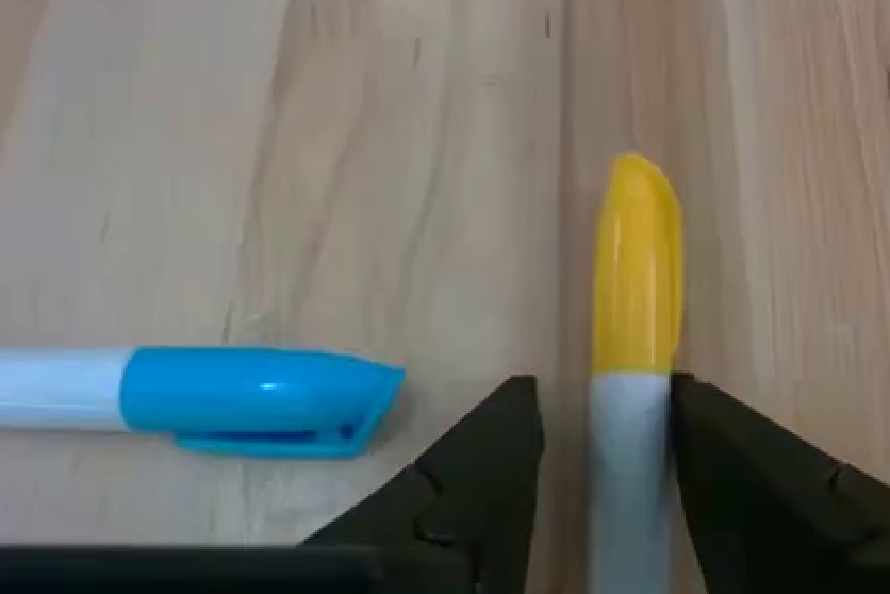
Question: Were the photo printed and hung upside down on a wall, which of the yellow-capped marker near column 637, row 267 or the blue-capped marker near column 254, row 392 would be seen nearer the floor?
Answer: the yellow-capped marker

Question: If the box drawn around the blue-capped marker near column 254, row 392 is expanded until it covers the yellow-capped marker near column 637, row 267 too, which vertical edge of the box stays where it was, the right or left one?
Answer: left

Question: For an arm entering from the left edge of the camera's view, which of the blue-capped marker near column 254, row 392 or the white barrel near column 631, row 477 is first in line?
Answer: the blue-capped marker

Question: Moving your eyes downward from the top of the picture, which do you hit first: the white barrel near column 631, row 477 or the yellow-capped marker near column 637, row 267?
Answer: the yellow-capped marker

Question: If the image is split into two equal columns numbered 0 and 1 from the left, which holds the white barrel near column 631, row 477, column 1 or column 0?
Answer: column 1

Question: If you read the photo like a line of Hebrew text, does the yellow-capped marker near column 637, row 267 come before or after the middle?
Answer: before

